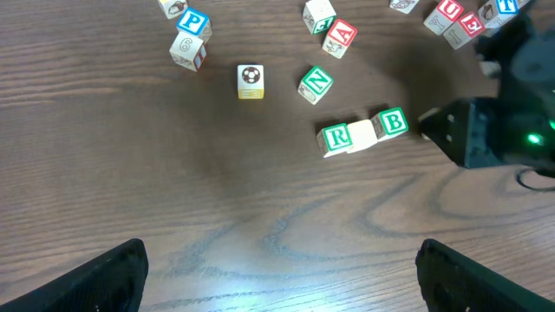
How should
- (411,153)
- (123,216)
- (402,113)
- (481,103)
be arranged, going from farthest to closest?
(411,153), (402,113), (123,216), (481,103)

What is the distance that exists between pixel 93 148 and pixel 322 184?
0.269 meters

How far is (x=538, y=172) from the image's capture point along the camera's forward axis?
0.233 metres

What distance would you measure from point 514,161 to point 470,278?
0.797 feet

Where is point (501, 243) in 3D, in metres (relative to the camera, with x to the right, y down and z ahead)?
(0.277, 0.110, 0.348)

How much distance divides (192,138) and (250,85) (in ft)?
0.305

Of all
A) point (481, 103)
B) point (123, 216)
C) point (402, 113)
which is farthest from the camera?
point (402, 113)

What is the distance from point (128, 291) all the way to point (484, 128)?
0.971 feet

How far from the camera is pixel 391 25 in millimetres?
393

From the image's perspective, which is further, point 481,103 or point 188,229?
point 188,229

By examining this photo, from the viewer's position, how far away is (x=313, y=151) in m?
0.346

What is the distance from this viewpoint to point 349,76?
0.370 metres

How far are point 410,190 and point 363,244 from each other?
0.091 m

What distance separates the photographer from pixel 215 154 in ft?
1.094

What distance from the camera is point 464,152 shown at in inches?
10.28

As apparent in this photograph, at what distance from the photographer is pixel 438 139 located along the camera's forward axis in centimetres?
31.7

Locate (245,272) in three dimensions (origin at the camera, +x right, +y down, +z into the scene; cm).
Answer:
(-3.8, 12.9, 31.2)

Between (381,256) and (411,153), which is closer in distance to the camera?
(381,256)

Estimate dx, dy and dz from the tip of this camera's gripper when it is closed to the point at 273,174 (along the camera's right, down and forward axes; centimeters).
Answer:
(-0.7, -1.2, 24.1)

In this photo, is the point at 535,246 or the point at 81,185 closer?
the point at 81,185

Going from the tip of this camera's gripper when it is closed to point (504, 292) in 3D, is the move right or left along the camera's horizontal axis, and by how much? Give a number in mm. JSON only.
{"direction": "right", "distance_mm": 49}

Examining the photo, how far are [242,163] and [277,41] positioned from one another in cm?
16.9

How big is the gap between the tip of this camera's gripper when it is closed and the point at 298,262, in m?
0.242

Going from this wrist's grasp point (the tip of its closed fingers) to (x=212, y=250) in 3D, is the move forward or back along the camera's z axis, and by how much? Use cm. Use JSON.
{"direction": "forward", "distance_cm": 21.8}

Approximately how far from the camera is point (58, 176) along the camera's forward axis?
312mm

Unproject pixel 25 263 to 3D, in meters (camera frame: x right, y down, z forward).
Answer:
(-0.266, 0.113, 0.292)

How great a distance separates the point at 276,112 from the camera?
35.1 centimetres
